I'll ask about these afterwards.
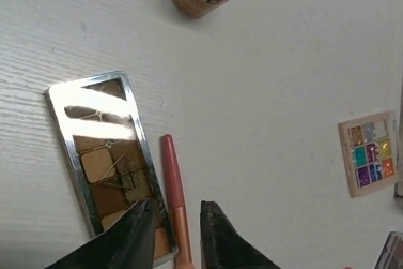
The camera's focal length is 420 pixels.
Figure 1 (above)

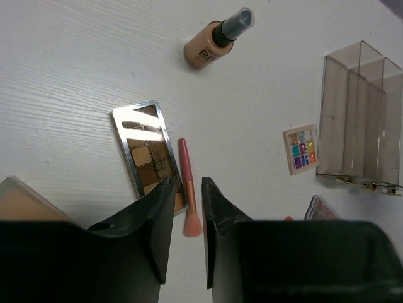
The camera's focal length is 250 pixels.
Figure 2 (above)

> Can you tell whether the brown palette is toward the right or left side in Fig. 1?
Left.
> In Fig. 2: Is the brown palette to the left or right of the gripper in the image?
Left.
